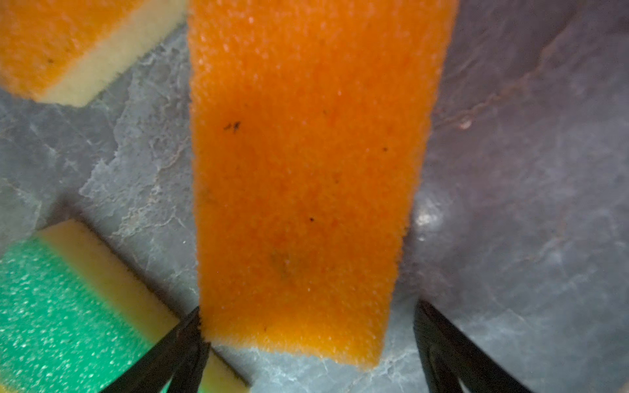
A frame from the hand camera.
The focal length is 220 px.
1. Tell me the along-axis distance from the gripper's tips to the orange-topped sponge at (68, 43).
0.6 inches
2. Whether the orange-topped sponge at (68, 43) is to the gripper's right.
a) No
b) Yes
a) No
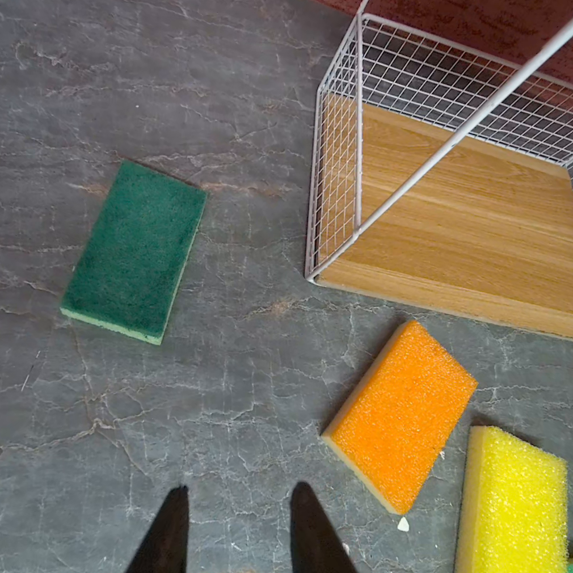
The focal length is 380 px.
3. Tell me the along-axis distance from the gripper's tips to the orange sponge at (389, 430).
a) 2.8 inches
b) 5.4 inches
c) 20.4 inches
d) 10.5 inches
b) 5.4 inches
4. Whether the orange sponge at (389, 430) is to the gripper's right.
a) No
b) Yes
b) Yes
